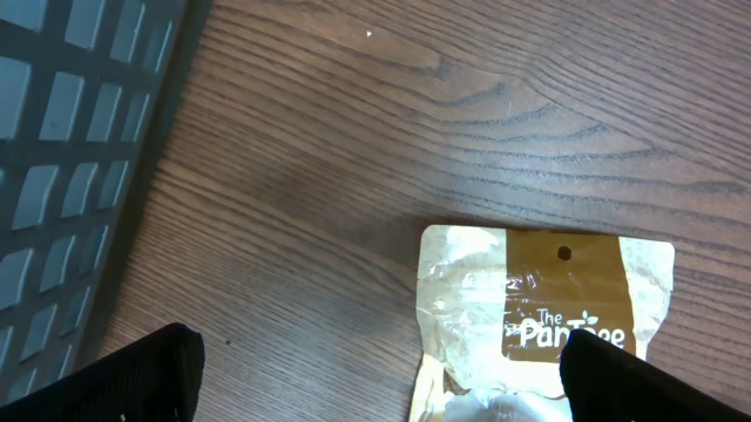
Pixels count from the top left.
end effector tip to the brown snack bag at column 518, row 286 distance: 117mm.
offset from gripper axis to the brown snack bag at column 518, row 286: Right by 71mm, down by 44mm.
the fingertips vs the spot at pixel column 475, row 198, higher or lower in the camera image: Lower.
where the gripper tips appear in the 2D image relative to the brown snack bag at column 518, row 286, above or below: Below.
